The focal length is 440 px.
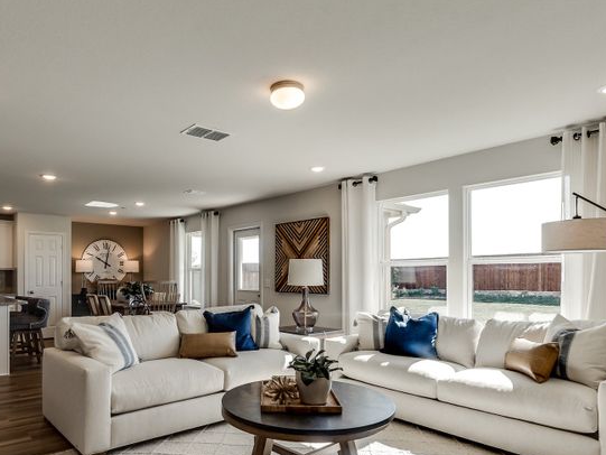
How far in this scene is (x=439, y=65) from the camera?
2.80 m

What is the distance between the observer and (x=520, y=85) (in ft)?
10.4

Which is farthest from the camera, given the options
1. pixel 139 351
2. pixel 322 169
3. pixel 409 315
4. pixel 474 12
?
pixel 322 169

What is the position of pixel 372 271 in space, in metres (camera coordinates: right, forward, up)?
(0.79, 5.45, -0.55)

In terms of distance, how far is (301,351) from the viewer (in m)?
4.21

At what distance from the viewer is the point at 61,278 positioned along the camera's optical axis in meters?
8.32

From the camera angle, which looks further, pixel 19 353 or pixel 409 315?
pixel 19 353

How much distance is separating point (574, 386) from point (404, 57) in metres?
2.32

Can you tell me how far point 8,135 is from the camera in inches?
142

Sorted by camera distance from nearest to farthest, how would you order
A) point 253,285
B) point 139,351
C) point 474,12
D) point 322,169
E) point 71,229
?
1. point 474,12
2. point 139,351
3. point 322,169
4. point 253,285
5. point 71,229

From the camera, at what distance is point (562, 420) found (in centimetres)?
291

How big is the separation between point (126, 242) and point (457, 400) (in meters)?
8.86

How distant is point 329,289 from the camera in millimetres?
6013

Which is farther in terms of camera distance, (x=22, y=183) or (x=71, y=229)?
(x=71, y=229)

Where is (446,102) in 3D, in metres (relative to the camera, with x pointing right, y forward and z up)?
(0.99, 3.41, 0.87)

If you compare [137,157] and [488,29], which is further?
[137,157]

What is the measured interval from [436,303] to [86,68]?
13.4 ft

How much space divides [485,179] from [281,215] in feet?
9.83

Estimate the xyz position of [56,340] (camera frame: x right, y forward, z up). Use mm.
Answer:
(-2077, 3424, -948)

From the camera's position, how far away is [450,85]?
311 cm

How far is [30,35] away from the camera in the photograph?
216 cm

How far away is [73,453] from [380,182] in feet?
14.1

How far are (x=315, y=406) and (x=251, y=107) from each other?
6.90 feet
